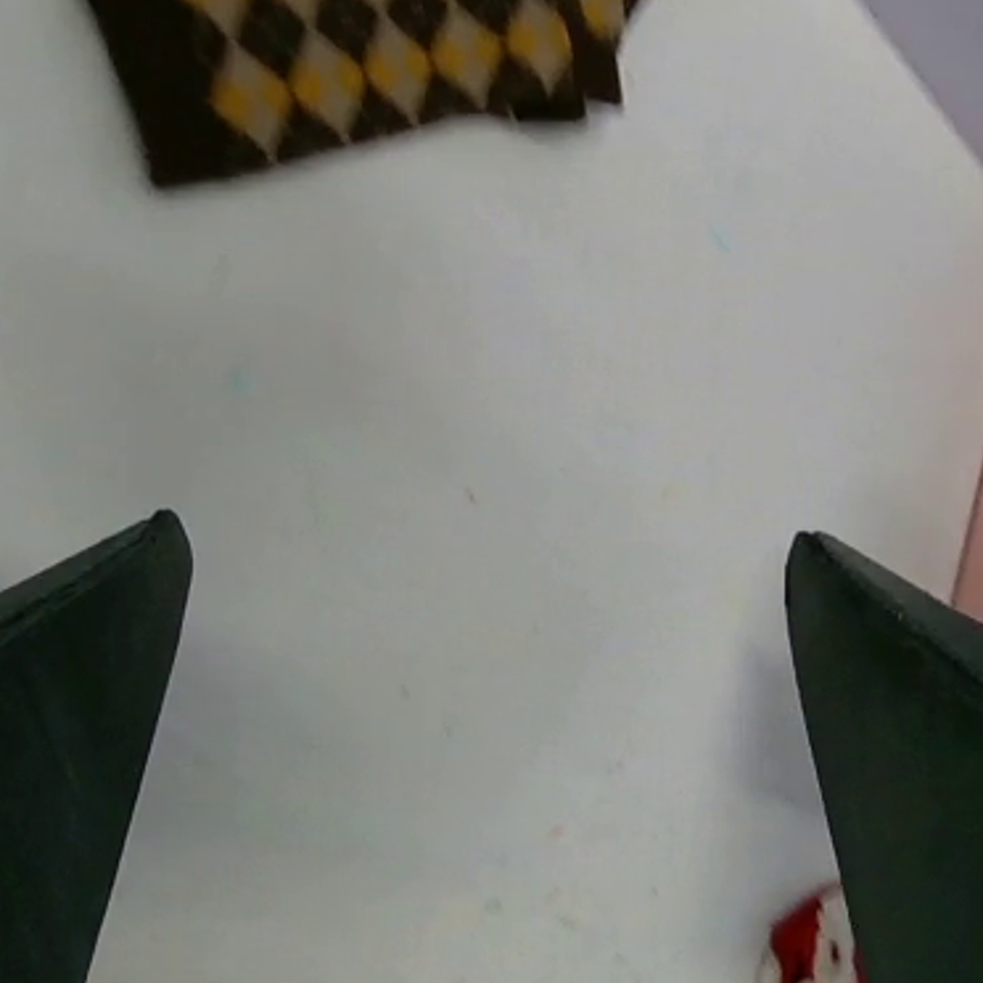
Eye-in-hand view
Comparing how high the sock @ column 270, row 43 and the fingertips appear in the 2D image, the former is higher.
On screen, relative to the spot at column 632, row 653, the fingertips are higher.
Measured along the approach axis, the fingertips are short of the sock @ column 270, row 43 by 22.0 centimeters.
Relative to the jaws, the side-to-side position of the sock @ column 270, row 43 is 7.9 centimeters to the left.
